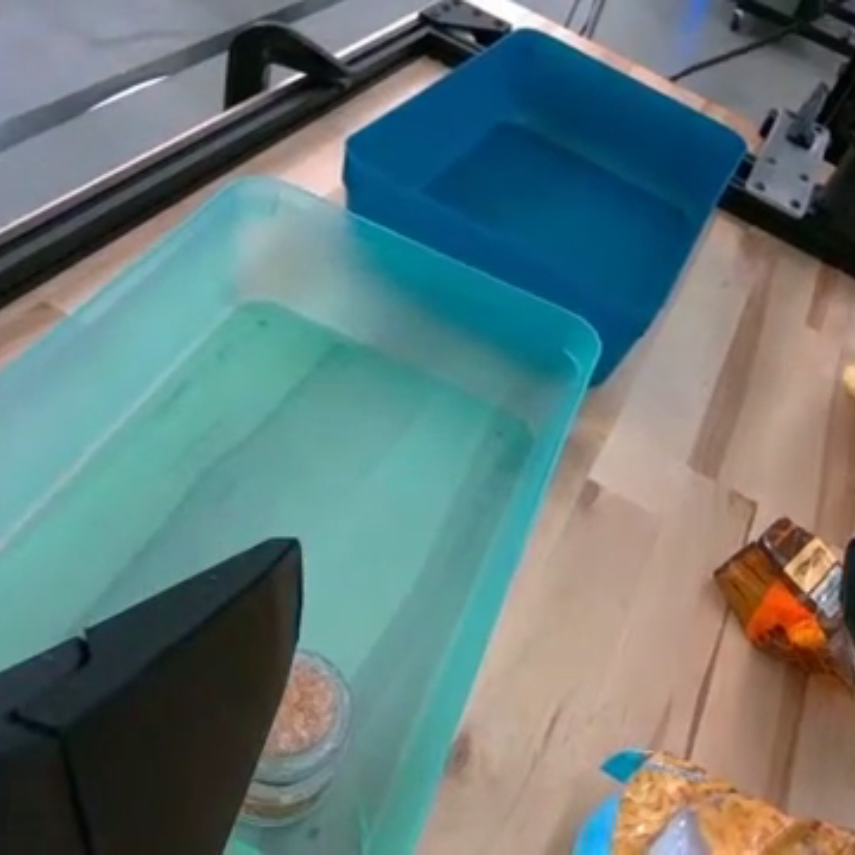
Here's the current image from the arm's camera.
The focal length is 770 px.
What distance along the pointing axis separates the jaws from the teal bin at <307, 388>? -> 260 millimetres
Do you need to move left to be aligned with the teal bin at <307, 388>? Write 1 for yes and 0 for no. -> 1
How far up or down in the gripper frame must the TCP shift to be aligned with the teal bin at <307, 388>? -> down by 50 millimetres
